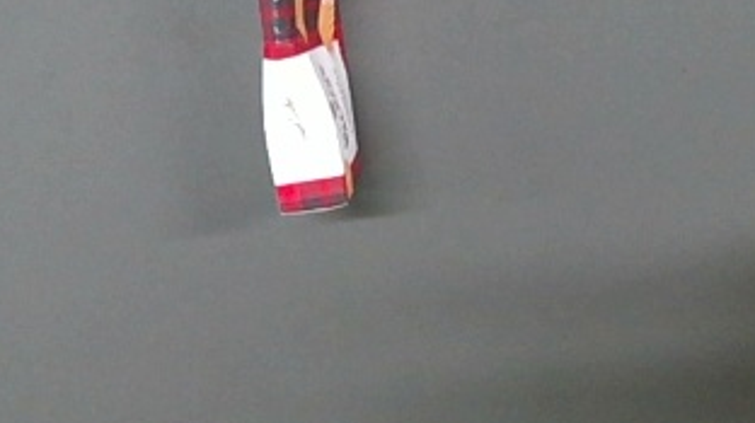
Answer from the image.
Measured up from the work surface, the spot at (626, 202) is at 0.000m.
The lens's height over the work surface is 0.642m.
